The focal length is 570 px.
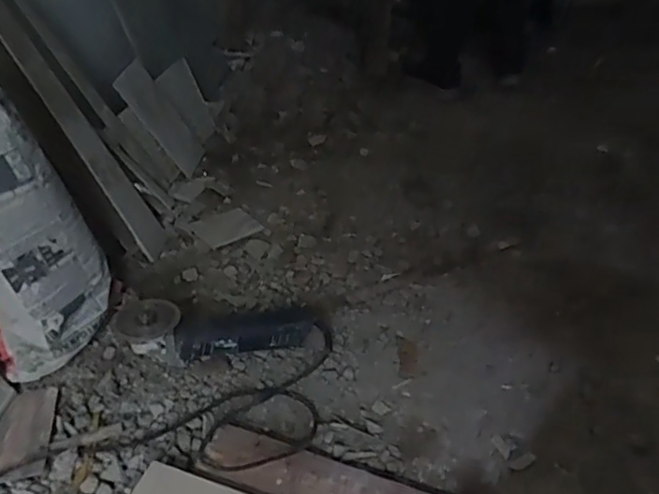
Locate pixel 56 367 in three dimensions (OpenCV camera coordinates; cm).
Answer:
(-43.8, 19.3, 92.0)

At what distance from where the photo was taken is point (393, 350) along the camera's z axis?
975 mm

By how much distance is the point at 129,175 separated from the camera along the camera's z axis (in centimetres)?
123.9

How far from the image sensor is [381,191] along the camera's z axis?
4.511 feet

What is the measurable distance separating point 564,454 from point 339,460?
1.075 feet

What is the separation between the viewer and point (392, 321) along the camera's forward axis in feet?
3.368

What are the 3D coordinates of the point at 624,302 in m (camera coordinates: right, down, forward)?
(0.564, 0.106, 1.074)

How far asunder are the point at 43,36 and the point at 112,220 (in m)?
0.383

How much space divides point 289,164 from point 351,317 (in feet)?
1.873

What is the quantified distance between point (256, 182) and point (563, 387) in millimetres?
847

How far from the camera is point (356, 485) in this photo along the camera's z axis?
2.484 ft

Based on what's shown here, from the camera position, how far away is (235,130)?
1.697m

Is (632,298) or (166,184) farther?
(166,184)

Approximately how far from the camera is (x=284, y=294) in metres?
1.081

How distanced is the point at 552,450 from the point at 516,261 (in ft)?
1.388

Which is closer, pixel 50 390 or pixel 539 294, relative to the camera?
pixel 50 390

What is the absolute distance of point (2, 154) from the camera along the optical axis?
31.92 inches

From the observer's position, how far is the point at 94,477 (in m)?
0.781

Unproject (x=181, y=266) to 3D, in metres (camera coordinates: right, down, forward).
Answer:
(-0.303, 0.039, 1.162)

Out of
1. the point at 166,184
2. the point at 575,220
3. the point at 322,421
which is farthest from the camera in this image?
the point at 166,184

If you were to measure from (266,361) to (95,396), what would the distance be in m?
0.268

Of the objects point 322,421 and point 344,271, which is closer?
point 322,421

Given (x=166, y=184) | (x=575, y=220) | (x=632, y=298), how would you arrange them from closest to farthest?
(x=632, y=298)
(x=575, y=220)
(x=166, y=184)
